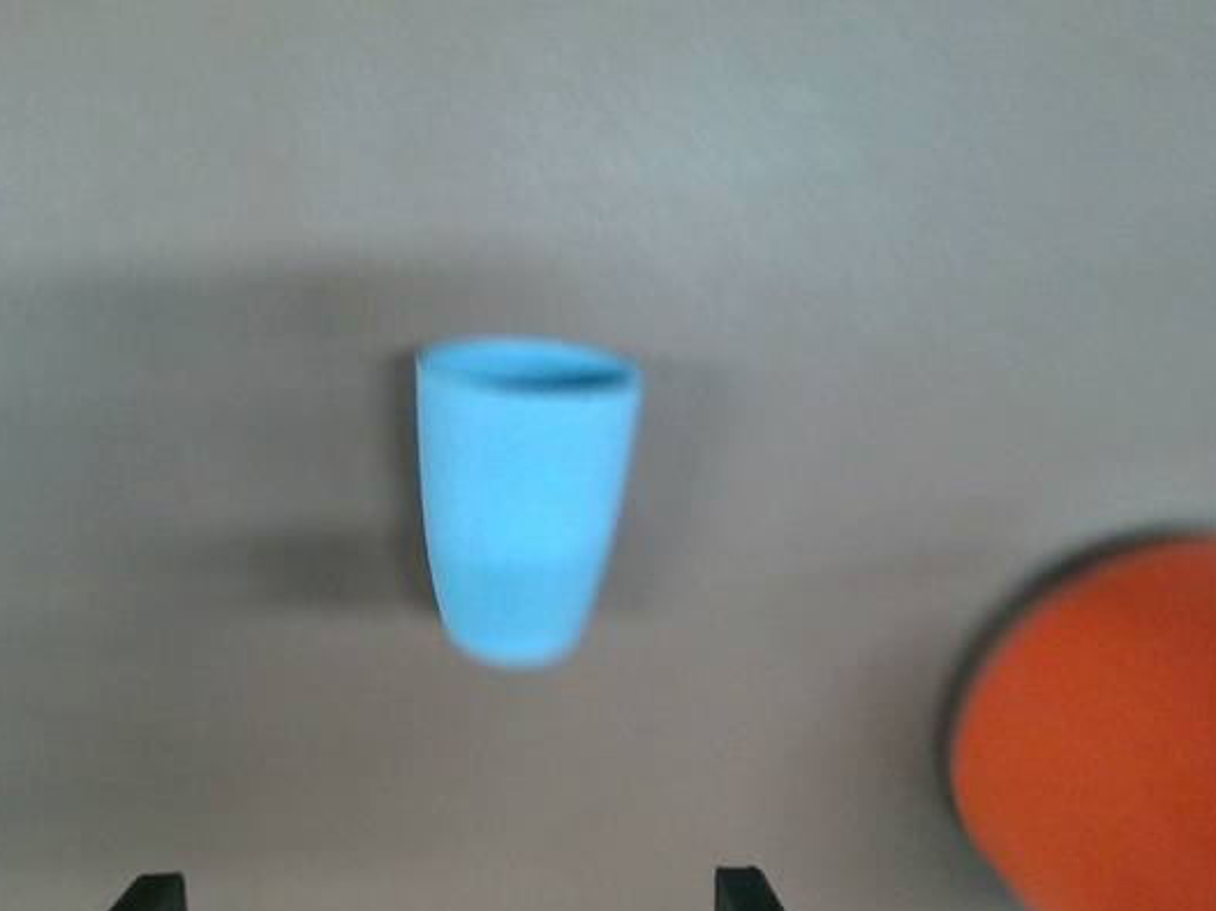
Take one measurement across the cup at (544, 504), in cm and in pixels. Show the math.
Real span ~ 7.1 cm
Edges: (421, 504), (623, 504)
Span in the image = 623 - 421 = 202 px
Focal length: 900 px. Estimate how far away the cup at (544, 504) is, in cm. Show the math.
Distance from the camera = focal length * real span / span in the image = 900 * 7.1 / 202 = 31.6 cm
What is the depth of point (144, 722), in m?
0.394
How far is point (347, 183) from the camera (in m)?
0.317
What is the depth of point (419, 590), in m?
0.372
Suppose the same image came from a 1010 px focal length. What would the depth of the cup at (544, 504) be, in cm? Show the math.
Distance from the camera = focal length * real span / span in the image = 1010 * 7.1 / 202 = 35.5 cm
